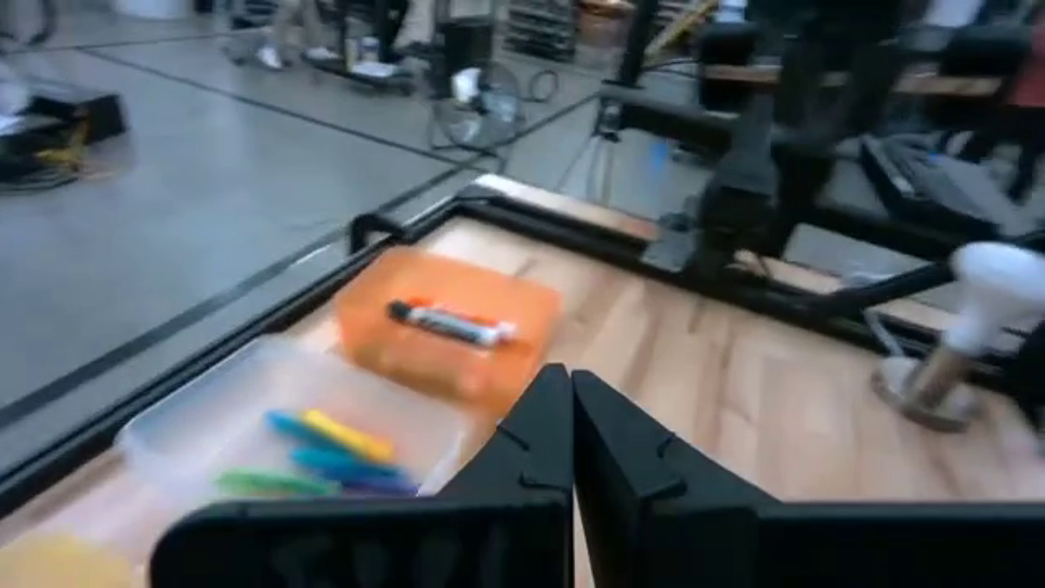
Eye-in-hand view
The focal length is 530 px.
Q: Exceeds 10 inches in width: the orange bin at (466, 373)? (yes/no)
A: No.
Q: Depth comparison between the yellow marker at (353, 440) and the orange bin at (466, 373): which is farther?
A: Probably the orange bin.
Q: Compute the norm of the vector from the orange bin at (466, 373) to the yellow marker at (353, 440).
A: It's about 0.115 metres.
